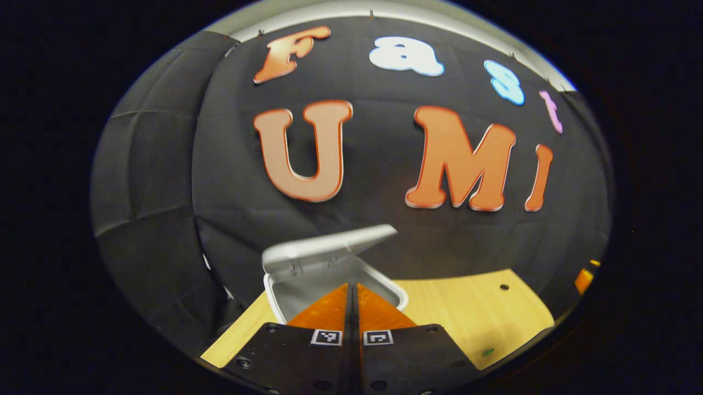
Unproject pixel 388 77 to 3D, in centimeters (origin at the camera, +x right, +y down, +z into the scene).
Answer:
(10.3, -40.7, 37.5)

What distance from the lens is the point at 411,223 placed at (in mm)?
509

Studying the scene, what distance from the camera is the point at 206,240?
0.54m

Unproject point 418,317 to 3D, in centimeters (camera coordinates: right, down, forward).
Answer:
(23.0, 45.5, 45.5)

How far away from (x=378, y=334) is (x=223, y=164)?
0.66 metres

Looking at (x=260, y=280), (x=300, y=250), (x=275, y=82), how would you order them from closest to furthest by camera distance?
1. (x=300, y=250)
2. (x=275, y=82)
3. (x=260, y=280)

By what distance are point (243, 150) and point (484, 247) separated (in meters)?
0.95

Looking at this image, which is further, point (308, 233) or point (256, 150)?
point (308, 233)

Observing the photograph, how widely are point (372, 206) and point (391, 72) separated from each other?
46.6 cm

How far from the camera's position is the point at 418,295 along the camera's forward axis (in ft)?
1.87

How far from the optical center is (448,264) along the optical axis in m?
0.56

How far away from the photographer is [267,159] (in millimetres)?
483

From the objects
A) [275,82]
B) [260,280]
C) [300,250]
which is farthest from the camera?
[260,280]

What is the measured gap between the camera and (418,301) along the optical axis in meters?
0.54

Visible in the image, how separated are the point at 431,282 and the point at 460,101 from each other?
78.8 cm

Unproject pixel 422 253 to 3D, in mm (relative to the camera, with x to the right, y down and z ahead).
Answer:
(241, 199, 551)

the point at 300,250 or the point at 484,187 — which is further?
the point at 484,187

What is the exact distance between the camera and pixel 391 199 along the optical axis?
0.49m

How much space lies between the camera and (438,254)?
549 mm

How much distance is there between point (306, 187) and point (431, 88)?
50.2 centimetres

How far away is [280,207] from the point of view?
1.798 ft

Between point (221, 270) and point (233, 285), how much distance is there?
112 millimetres
